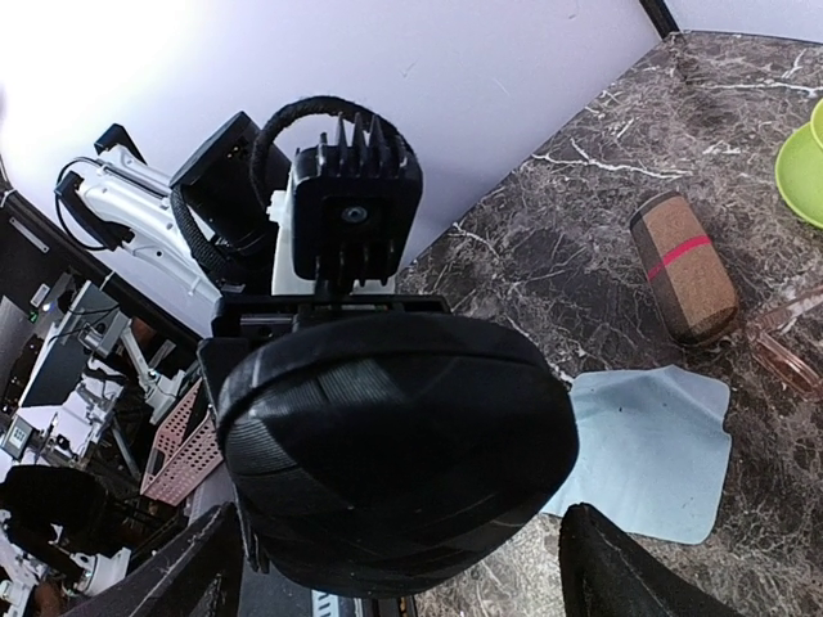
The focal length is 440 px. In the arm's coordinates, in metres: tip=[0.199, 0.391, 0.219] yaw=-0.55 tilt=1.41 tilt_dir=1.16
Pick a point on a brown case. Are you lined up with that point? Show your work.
Brown case: pixel (689, 282)
Where the gripper would land if lowered vertically: (638, 611)
Offset right in the image: about 0.121 m
Offset up in the image: about 0.180 m
Image right, in the arm's axes = (cos(yaw), sin(yaw)) = (cos(-0.55), sin(-0.55)) = (0.853, -0.523)
Image up, in the arm's axes = (-sin(yaw), cos(yaw)) = (0.523, 0.853)
Move = offset right * image right + offset up * image up = 0.121 * (0.853, -0.523) + 0.180 * (0.523, 0.853) = (0.197, 0.090) m
Target = tip + move = (0.199, 0.391) + (0.197, 0.090) = (0.396, 0.481) m
Length of the move = sqrt(0.197^2 + 0.090^2) = 0.217 m
Lined up (within 0.02 m)? 0.217 >= 0.02, so no
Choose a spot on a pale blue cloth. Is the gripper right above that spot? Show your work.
Pale blue cloth: pixel (656, 446)
Where the gripper would land if lowered vertically: (638, 611)
Offset right in the image: about 0.044 m
Offset up in the image: about 0.101 m
Image right, in the arm's axes = (cos(yaw), sin(yaw)) = (cos(-0.55), sin(-0.55)) = (0.853, -0.523)
Image up, in the arm's axes = (-sin(yaw), cos(yaw)) = (0.523, 0.853)
Move = offset right * image right + offset up * image up = 0.044 * (0.853, -0.523) + 0.101 * (0.523, 0.853) = (0.090, 0.063) m
Target = tip + move = (0.199, 0.391) + (0.090, 0.063) = (0.289, 0.454) m
Length of the move = sqrt(0.090^2 + 0.063^2) = 0.110 m
Lined up (within 0.02 m)? 0.110 >= 0.02, so no
